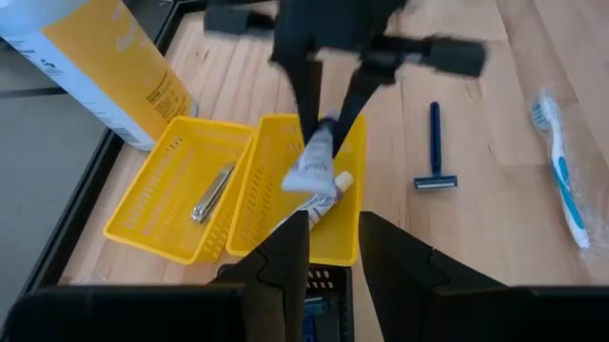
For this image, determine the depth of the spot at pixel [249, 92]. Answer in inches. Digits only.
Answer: 17.4
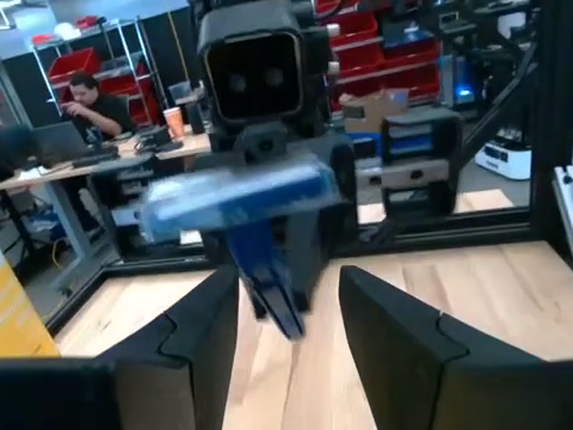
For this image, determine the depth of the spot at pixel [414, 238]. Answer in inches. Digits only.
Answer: 23.6
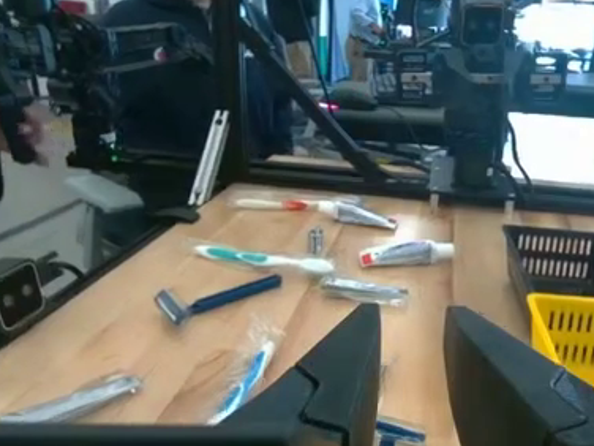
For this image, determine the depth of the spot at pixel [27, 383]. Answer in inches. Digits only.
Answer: 14.7
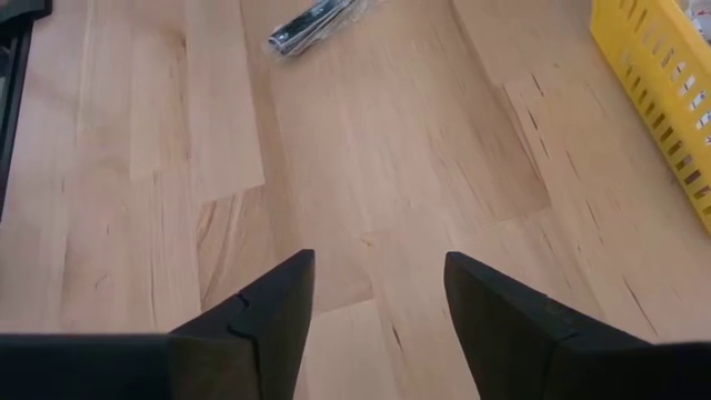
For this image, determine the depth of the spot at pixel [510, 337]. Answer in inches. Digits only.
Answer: 2.7
